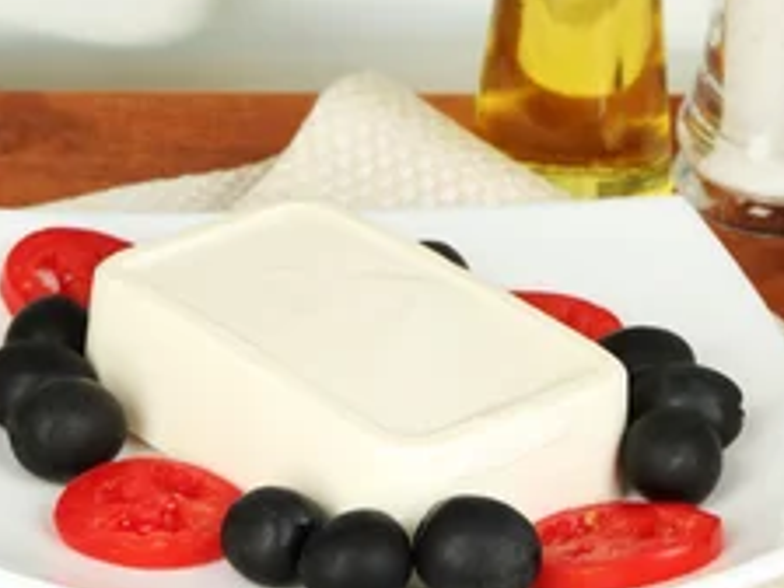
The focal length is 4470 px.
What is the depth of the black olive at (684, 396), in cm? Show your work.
Edges: (631, 384), (744, 414)
Physical span ≈ 2.9 cm
Apparent span = √((744 − 631)² + (414 − 384)²) = 117 px
Distance = focal length × physical span ÷ apparent span = 4470 × 2.9 ÷ 117 = 110.8 cm
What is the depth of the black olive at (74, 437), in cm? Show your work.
Edges: (6, 430), (127, 430)
Physical span ≈ 2.9 cm
Apparent span = 127 − 6 = 121 px
Distance = focal length × physical span ÷ apparent span = 4470 × 2.9 ÷ 121 = 107.1 cm
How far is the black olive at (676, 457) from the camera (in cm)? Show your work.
Edges: (618, 459), (722, 459)
Physical span ≈ 2.5 cm
Apparent span = 722 − 618 = 104 px
Distance = focal length × physical span ÷ apparent span = 4470 × 2.5 ÷ 104 = 107.5 cm
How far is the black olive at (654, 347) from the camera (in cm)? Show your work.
Edges: (601, 344), (695, 361)
Physical span ≈ 2.4 cm
Apparent span = √((695 − 601)² + (361 − 344)²) = 96 px
Distance = focal length × physical span ÷ apparent span = 4470 × 2.4 ÷ 96 = 111.8 cm
